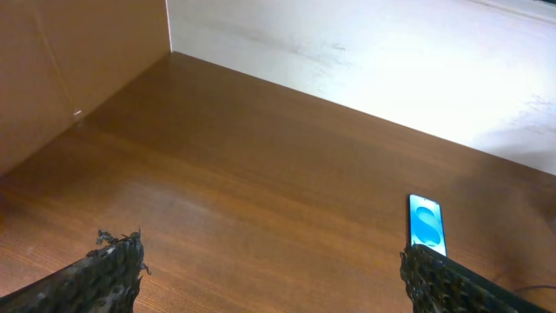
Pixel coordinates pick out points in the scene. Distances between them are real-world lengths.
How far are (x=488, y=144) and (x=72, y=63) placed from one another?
1119mm

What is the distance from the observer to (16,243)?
442 millimetres

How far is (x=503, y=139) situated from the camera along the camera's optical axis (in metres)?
0.832

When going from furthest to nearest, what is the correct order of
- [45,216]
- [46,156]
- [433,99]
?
[433,99], [46,156], [45,216]

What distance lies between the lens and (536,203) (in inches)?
29.75

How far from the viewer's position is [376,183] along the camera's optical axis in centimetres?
68.7

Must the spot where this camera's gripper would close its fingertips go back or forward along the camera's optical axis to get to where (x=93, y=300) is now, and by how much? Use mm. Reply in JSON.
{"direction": "back", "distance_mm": 18}

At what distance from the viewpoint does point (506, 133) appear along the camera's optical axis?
81.6 cm

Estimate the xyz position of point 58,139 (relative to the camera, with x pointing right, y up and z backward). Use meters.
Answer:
(-0.469, 0.038, -0.594)

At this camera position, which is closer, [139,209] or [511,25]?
[139,209]

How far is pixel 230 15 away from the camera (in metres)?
0.802

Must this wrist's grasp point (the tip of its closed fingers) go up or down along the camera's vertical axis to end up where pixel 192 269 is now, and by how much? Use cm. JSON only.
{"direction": "down", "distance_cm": 15.2}

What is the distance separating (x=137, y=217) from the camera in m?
0.509

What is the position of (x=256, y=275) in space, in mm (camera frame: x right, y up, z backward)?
(-38, -201, -480)

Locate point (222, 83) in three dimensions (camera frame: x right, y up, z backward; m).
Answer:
(-0.169, 0.224, -0.852)

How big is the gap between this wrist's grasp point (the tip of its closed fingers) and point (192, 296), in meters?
0.412

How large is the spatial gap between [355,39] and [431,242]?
1.757 ft

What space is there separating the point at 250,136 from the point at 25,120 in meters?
0.449

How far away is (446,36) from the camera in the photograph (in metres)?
0.696

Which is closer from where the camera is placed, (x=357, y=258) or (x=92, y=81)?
(x=357, y=258)

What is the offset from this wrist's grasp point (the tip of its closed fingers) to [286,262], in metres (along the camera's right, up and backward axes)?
(0.014, -0.154, -0.411)

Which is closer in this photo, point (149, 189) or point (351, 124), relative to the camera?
point (149, 189)

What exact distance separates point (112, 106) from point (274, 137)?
40.8 cm

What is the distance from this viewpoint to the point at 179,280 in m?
0.451

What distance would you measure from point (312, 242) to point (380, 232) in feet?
0.510

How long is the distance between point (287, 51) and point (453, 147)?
1.909 feet

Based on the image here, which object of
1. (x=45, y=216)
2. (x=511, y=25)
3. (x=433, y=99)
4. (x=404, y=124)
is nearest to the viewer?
(x=45, y=216)
